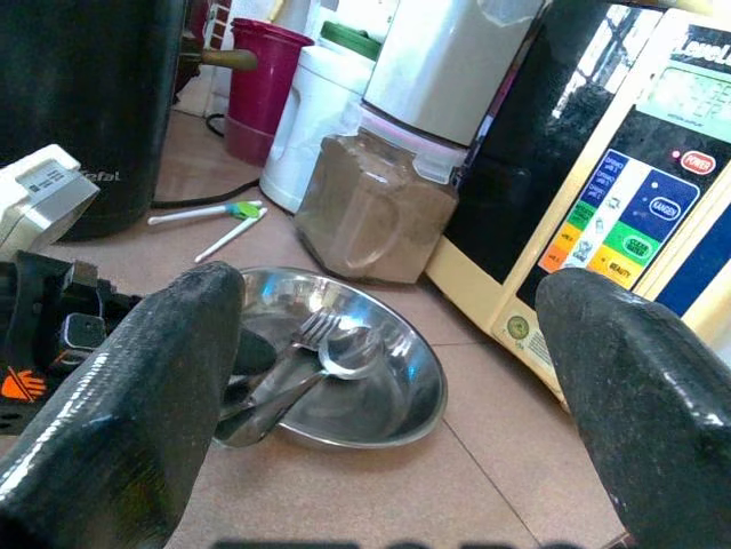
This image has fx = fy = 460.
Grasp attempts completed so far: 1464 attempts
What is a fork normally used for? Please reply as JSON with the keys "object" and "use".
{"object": "fork", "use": "picking up and eating food"}
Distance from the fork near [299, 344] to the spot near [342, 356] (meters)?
A string stretched from the spot near [342, 356] to the fork near [299, 344] would measure 0.029 metres.
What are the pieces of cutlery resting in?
A shiny metal dish
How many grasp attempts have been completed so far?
So far, 1464 grasp attempts have been completed.
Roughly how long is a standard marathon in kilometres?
About 42 kilometres
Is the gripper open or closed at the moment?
Open
